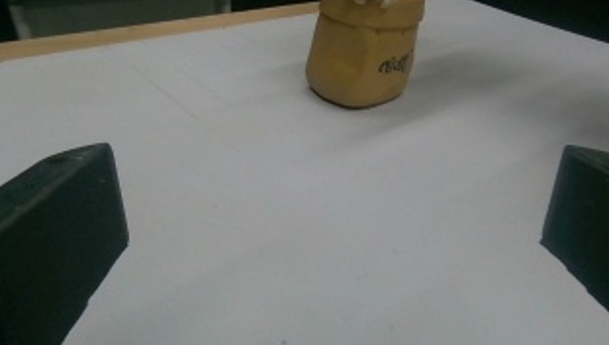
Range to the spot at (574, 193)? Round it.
3 inches
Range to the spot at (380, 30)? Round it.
11 inches
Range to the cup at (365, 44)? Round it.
12 inches
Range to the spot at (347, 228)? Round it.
8 inches
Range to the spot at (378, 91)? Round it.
12 inches
